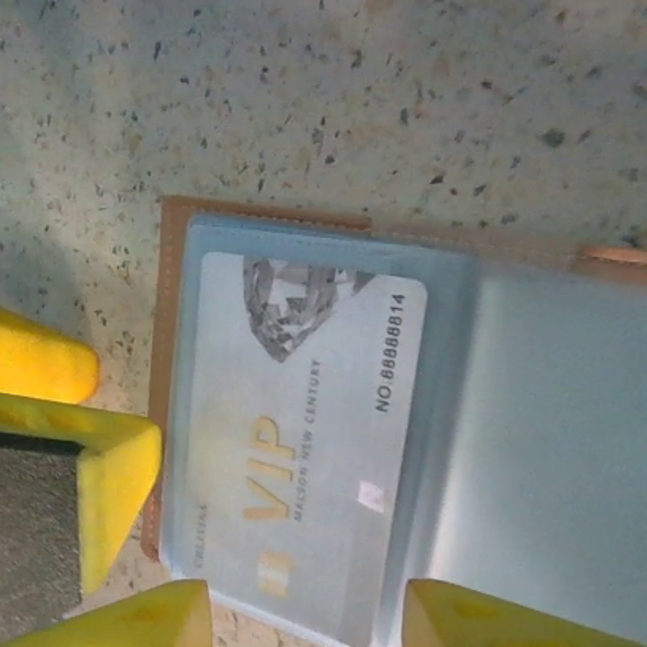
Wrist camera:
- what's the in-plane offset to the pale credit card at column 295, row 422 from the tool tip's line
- 0.2 cm to the left and 0.0 cm up
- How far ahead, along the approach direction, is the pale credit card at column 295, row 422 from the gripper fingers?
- about 5.6 cm
